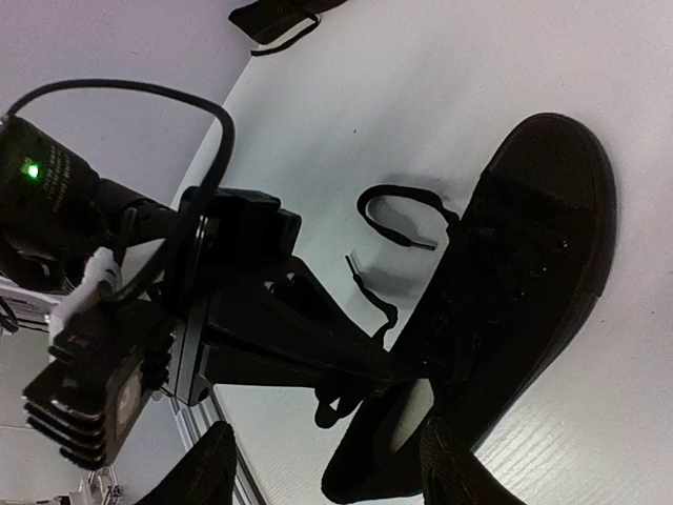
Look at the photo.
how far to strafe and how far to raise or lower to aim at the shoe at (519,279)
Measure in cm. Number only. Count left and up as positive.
[-9.2, 0.4]

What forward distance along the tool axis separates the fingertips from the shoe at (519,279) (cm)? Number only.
7.8

